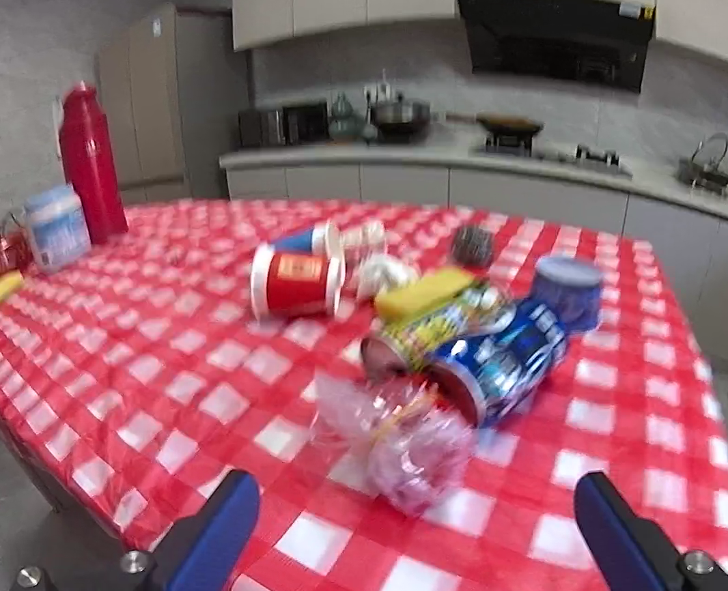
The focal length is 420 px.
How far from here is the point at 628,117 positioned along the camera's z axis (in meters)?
1.669

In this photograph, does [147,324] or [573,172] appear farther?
[573,172]

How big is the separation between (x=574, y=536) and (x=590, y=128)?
2.168 m

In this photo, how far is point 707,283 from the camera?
135.2cm

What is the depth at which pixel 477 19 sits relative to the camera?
1590 millimetres

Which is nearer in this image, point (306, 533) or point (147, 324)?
point (306, 533)

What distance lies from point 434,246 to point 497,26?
65.51 inches

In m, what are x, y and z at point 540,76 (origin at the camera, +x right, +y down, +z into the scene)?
(0.846, -1.158, 1.790)

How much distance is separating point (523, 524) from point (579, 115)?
7.116ft

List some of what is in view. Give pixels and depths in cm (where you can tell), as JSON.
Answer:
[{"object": "steel scourer", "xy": [472, 247], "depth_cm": 48.0}, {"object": "yellow-green can", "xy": [425, 334], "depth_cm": 27.7}, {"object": "blue pepsi tub", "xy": [500, 366], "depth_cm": 23.7}, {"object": "crumpled clear plastic bag", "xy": [406, 448]}, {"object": "yellow sponge", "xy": [422, 294], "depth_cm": 38.6}, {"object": "blue bowl", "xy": [567, 291], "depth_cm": 34.3}]

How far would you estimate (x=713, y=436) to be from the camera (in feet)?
0.710

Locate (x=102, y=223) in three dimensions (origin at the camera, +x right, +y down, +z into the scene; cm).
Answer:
(-58.2, -18.1, 79.0)

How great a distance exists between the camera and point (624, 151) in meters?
1.760

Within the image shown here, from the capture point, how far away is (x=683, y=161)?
1.478 m

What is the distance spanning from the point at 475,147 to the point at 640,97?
91.8 cm

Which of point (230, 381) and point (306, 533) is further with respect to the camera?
point (230, 381)

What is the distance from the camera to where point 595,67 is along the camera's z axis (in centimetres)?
156.9

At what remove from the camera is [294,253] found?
0.394 meters
